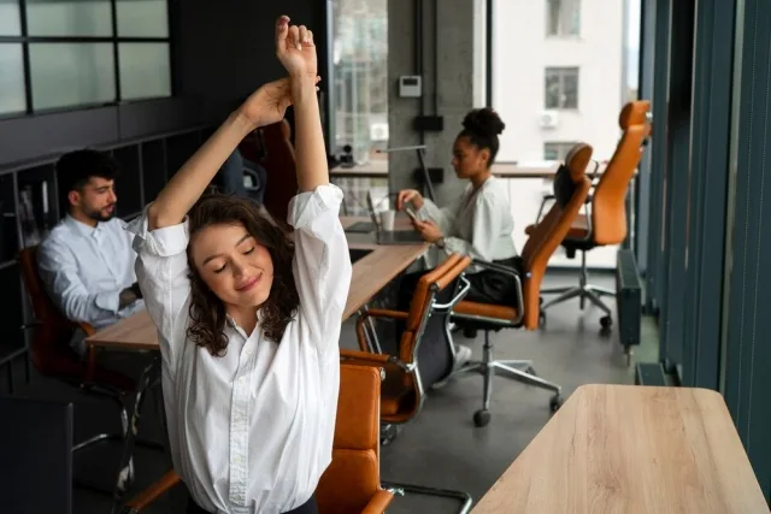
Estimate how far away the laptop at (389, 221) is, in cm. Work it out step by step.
Opposite edges: (368, 191), (422, 239)
Physical size ≈ 33.7 cm
Apparent size = sqrt((422 - 368)^2 + (239 - 191)^2) = 72 px
Focal length ≈ 1120 px
Distance from the camera = focal length * physical size / apparent size = 1120 * 33.7 / 72 = 524.2 cm
